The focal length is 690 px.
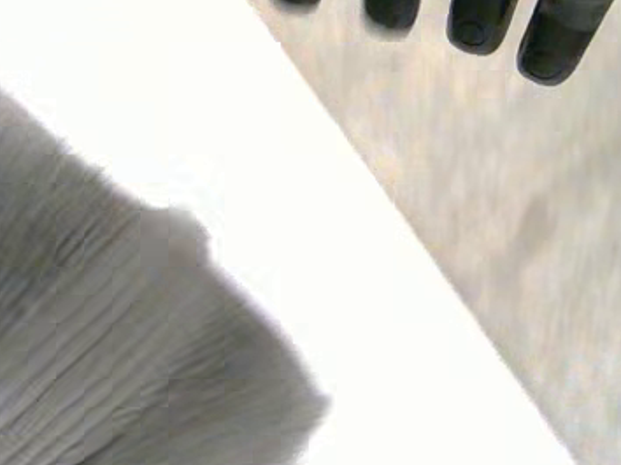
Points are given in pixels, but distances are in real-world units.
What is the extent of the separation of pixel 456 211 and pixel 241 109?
9.32 inches

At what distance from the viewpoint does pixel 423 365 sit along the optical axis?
0.54 meters

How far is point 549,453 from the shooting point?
23.11 inches

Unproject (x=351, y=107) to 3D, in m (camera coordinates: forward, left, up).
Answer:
(0.781, -0.046, 0.140)

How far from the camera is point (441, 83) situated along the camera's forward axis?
717 millimetres

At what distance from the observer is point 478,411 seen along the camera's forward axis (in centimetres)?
54.6

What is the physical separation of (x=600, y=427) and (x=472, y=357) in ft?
0.40

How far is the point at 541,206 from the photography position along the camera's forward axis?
2.124ft

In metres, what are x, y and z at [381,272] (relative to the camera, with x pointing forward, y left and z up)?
(0.600, -0.061, -0.035)

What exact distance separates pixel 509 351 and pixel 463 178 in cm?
17.3

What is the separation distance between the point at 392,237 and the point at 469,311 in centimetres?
10.4

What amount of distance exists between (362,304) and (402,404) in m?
0.09

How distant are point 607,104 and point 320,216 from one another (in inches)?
10.77

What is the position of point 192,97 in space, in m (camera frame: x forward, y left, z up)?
(0.589, 0.102, 0.116)

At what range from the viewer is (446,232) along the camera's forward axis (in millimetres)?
701

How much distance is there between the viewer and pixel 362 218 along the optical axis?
65.2 cm

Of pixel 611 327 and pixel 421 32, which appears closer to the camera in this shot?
pixel 611 327

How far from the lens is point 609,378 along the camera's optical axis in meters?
0.60

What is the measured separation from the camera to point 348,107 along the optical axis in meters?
0.78
